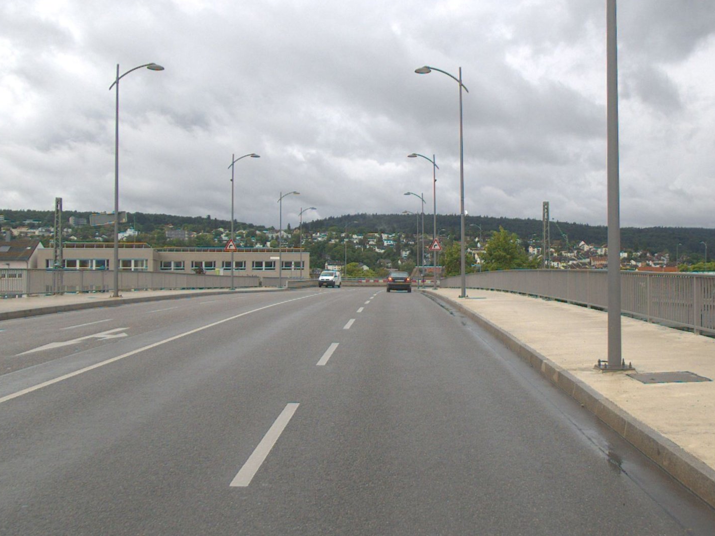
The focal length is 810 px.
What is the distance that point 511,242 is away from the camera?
77831 mm

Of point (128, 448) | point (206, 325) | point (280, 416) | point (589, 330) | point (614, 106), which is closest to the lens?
point (128, 448)

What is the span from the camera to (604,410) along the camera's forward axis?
787 cm

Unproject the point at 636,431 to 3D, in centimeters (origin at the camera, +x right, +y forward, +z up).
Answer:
(239, 687, -134)

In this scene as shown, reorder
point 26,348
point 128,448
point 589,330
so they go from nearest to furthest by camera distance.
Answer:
point 128,448 < point 26,348 < point 589,330

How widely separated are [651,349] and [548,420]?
4.64m

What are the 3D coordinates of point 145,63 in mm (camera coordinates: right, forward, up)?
(-8189, 32109, 7576)

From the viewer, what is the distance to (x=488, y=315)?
761 inches

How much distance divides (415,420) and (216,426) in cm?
193

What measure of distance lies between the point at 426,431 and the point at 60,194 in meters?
69.3

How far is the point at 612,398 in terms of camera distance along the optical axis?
8.33m

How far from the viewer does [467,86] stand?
31.4 meters

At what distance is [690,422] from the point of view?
7049mm

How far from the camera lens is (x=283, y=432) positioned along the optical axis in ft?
24.7

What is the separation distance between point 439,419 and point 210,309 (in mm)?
15515

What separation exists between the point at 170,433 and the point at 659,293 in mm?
10903

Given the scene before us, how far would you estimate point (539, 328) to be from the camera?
1580cm

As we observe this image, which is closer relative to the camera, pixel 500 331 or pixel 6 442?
pixel 6 442

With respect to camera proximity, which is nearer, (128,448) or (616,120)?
(128,448)

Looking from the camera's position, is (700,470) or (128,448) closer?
(700,470)

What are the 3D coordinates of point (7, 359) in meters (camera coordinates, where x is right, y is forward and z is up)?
(-5.26, 12.70, -1.31)

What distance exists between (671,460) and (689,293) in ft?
28.4

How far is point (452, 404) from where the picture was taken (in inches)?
350
